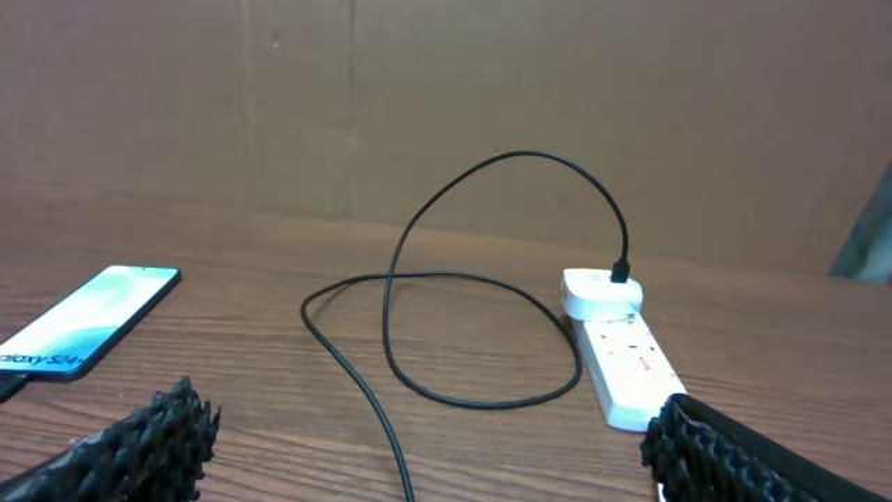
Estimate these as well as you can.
| the phone depth from viewpoint | 35.0 centimeters |
| the phone horizontal side vs hand | left |
